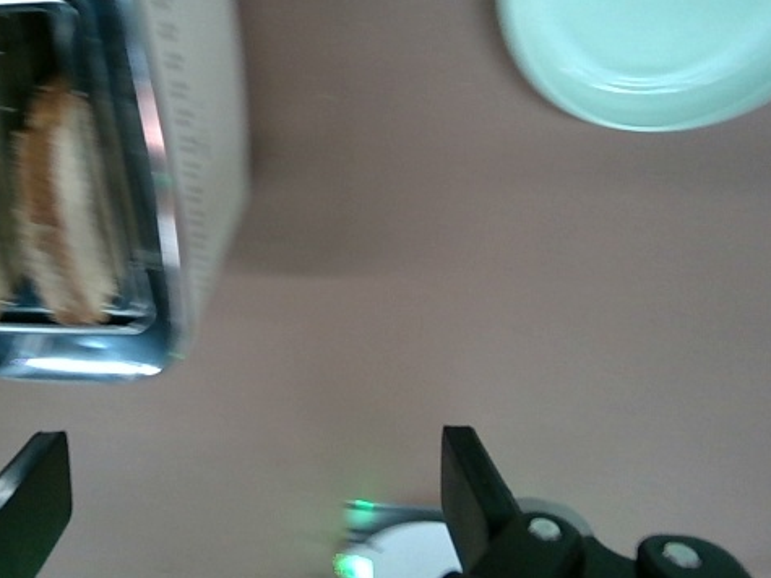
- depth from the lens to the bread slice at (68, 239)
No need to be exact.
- Close to 10 inches.
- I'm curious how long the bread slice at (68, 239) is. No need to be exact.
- I'd guess 4 inches.
